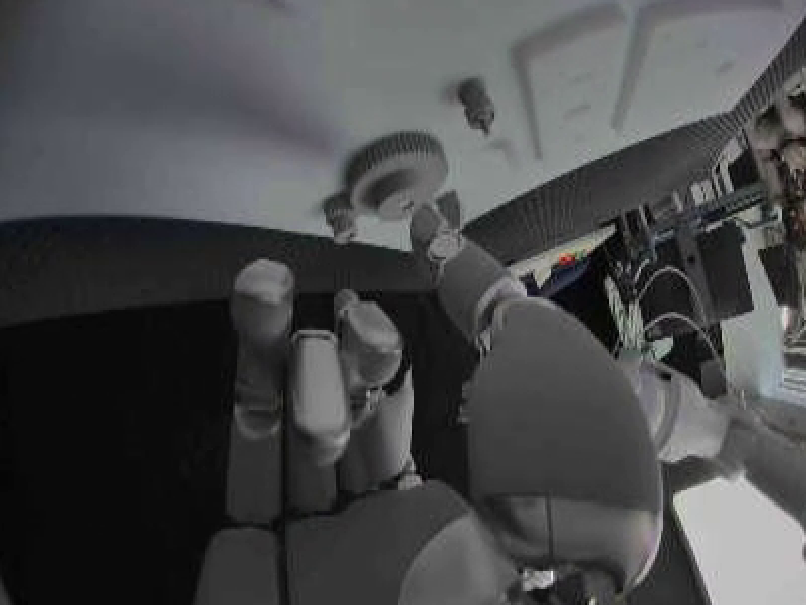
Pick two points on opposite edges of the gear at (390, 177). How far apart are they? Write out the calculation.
Real span ≈ 5.6 cm
Edge pixels: (350, 203), (441, 145)
Span in pixels = √((441 - 350)² + (203 - 145)²) = 108 px
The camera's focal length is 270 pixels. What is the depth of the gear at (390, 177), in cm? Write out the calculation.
Depth = focal length · real span / span in pixels = 270 · 5.6 / 108 = 14.0 cm
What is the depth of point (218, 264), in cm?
16.6
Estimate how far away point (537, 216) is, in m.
0.342
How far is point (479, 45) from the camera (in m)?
0.082
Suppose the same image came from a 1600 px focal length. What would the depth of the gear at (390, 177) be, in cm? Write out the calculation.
Depth = focal length · real span / span in pixels = 1600 · 5.6 / 108 = 83.0 cm
